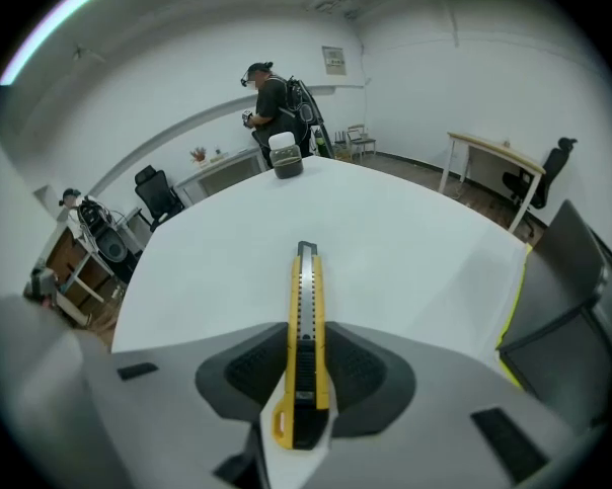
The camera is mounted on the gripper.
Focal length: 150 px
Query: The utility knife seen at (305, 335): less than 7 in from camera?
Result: Yes
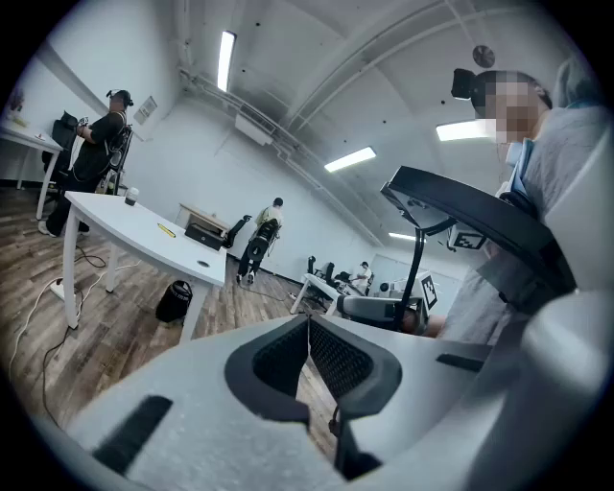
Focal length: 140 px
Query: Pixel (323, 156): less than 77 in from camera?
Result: No
